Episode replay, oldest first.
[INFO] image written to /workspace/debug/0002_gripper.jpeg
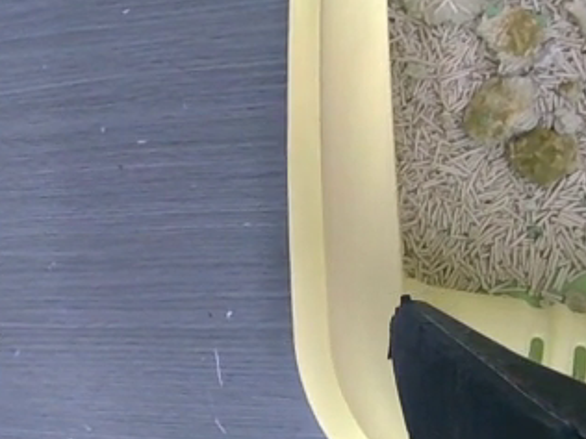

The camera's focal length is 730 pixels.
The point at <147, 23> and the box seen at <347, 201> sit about 17.9cm from each other.
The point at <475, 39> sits 29.7cm from the camera.
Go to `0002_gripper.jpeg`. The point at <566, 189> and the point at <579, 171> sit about 0.8cm from each other.
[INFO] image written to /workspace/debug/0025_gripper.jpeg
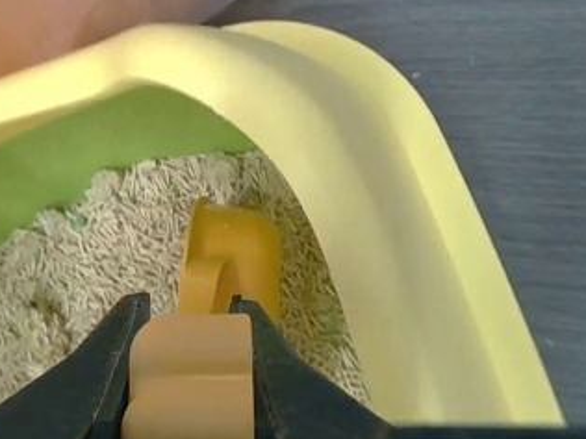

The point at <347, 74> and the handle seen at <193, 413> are 14.7cm apart.
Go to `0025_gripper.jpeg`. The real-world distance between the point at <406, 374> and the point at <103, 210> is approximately 19.7cm.
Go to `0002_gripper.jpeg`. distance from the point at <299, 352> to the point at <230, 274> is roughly 9.6cm
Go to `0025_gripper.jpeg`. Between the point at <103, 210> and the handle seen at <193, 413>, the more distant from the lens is the point at <103, 210>.
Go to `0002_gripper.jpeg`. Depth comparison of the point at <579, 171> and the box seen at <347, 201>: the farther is the point at <579, 171>.
